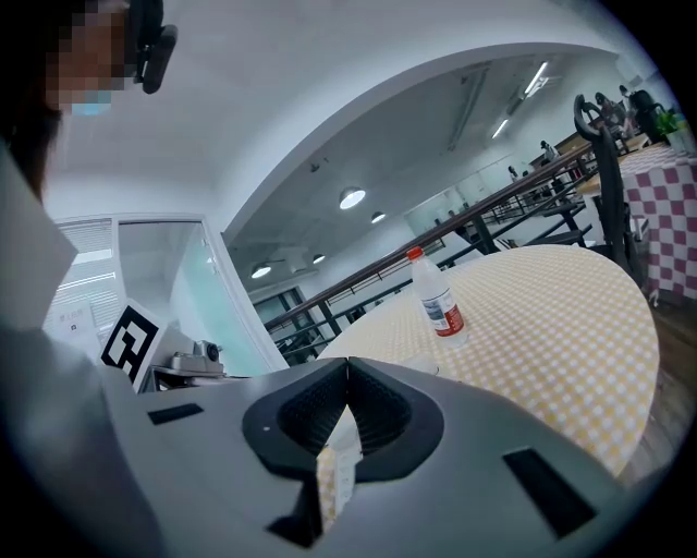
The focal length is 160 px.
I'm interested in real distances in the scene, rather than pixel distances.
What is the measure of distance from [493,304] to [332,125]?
162.4cm

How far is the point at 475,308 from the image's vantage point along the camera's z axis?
371 mm

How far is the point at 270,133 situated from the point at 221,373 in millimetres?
1990

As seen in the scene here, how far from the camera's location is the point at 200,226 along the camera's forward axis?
1439mm

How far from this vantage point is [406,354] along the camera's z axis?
37.6cm

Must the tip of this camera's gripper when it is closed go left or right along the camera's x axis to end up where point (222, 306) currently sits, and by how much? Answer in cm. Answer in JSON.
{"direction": "left", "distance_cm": 129.4}

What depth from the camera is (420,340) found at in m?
0.396

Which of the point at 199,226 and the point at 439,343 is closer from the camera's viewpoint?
the point at 439,343

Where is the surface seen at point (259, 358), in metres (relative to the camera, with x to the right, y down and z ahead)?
(-0.880, 0.801, 1.439)

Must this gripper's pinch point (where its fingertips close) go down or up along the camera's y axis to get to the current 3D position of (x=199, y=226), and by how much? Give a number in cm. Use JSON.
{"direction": "up", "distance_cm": 63.7}

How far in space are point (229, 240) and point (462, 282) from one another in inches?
93.36

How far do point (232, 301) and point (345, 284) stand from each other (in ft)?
3.781

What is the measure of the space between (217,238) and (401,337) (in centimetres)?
203.2

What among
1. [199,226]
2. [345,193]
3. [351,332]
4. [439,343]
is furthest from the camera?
[345,193]

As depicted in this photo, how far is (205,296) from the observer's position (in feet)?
4.850

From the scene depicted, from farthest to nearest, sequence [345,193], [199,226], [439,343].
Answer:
[345,193], [199,226], [439,343]

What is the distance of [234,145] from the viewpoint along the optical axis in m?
1.443

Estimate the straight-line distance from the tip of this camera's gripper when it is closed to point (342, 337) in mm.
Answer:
710

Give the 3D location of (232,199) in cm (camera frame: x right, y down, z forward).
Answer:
(-128.7, -87.4, 151.7)

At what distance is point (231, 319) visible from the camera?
1457mm

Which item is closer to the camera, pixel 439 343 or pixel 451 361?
pixel 451 361

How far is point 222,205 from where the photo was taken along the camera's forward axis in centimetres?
160.4

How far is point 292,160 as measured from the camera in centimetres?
126.9

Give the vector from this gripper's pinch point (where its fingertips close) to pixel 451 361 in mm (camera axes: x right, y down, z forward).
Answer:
(210, 110, 164)

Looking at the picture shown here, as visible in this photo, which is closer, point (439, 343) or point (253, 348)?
point (439, 343)

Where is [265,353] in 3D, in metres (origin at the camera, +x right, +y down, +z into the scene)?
(-0.825, 0.757, 1.462)

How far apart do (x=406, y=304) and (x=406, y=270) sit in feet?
19.531
